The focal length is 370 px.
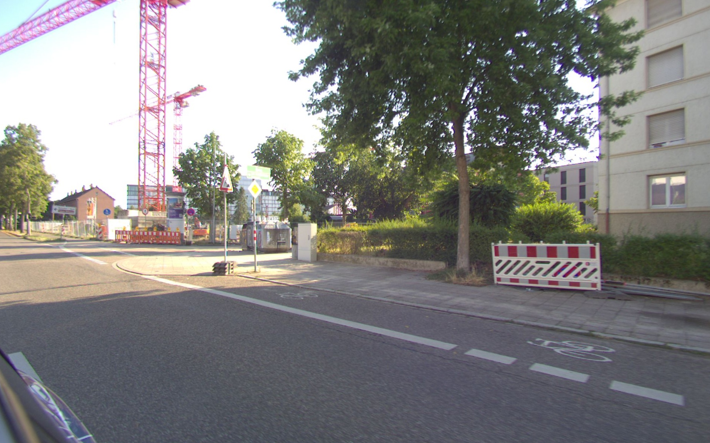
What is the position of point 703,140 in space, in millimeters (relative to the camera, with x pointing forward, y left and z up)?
(17244, -15922, 3577)

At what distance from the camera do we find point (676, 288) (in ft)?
25.0

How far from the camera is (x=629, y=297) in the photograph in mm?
7354

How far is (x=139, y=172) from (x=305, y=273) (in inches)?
1379

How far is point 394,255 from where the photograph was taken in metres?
12.5

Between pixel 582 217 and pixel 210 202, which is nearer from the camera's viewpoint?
pixel 582 217

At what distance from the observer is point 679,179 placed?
18321 millimetres

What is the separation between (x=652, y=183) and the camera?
1927cm

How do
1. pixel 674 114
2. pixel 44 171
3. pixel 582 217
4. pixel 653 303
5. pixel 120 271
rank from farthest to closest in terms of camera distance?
pixel 44 171 > pixel 582 217 > pixel 674 114 > pixel 120 271 > pixel 653 303

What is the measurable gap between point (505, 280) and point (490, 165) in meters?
3.35

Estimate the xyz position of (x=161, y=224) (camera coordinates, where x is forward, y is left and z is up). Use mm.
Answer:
(37029, 19198, -333)

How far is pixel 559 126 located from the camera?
10.0 m

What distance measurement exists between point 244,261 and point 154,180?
30089 millimetres

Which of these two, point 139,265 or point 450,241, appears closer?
point 450,241

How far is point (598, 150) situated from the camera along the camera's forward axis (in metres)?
10.9

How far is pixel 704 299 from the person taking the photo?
23.7 feet

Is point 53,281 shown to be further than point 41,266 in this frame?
No

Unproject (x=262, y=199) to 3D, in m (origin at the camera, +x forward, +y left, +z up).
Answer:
(25.09, 6.22, 1.42)

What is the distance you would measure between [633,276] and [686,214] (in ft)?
44.9

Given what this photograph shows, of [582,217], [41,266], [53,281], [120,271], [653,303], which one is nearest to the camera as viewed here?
[653,303]

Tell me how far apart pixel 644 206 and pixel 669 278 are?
47.0 ft

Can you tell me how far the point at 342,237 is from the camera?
14.1 metres

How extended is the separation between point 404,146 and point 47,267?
13.0 metres
